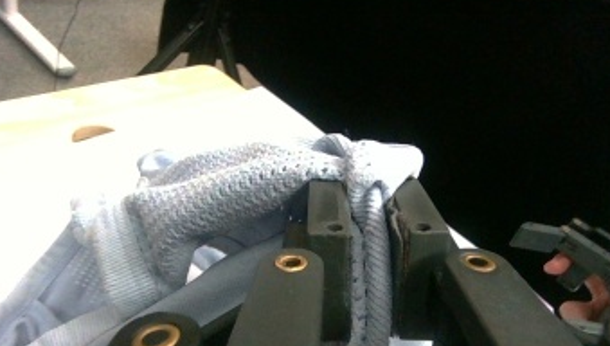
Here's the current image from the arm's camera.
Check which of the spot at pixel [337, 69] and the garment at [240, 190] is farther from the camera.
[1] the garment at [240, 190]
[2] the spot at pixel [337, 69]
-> [2]
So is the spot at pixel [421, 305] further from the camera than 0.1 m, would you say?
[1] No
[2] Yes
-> [1]
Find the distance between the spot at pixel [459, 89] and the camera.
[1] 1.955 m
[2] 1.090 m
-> [2]
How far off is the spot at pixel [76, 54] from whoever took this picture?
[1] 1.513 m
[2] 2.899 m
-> [1]
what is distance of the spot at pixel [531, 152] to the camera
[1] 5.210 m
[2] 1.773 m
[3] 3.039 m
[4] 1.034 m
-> [4]
